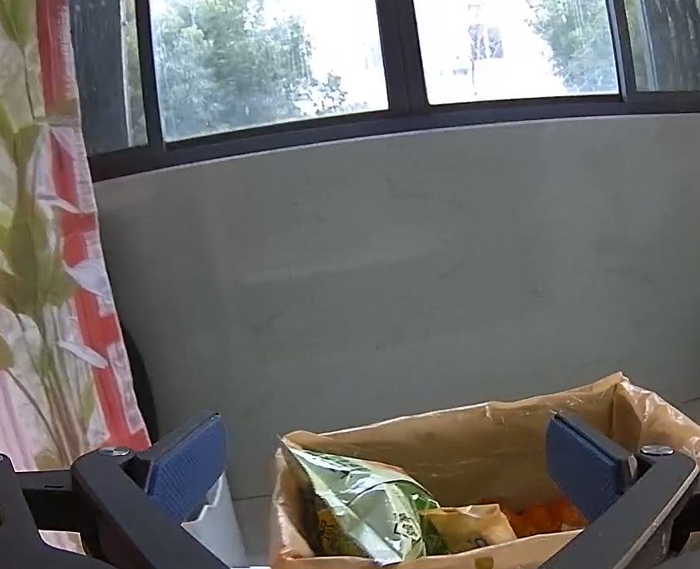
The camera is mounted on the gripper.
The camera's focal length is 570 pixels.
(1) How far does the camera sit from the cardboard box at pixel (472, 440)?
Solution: around 46.9 cm
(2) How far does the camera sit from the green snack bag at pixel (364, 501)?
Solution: around 34.5 cm
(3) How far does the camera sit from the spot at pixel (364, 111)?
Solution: around 161.9 cm
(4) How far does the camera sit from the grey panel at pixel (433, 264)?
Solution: around 156.0 cm
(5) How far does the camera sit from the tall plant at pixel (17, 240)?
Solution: around 60.1 cm
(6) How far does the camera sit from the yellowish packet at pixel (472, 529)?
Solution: around 34.7 cm
